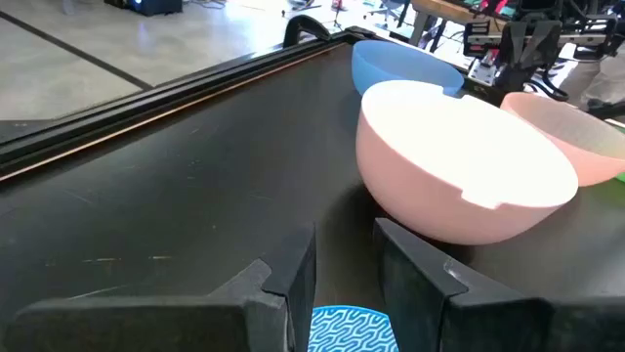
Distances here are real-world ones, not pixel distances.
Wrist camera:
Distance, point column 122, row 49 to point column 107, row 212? 238 centimeters.
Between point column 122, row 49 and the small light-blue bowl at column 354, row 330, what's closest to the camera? The small light-blue bowl at column 354, row 330.
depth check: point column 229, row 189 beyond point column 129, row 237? Yes.
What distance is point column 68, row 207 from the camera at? 24 centimeters.
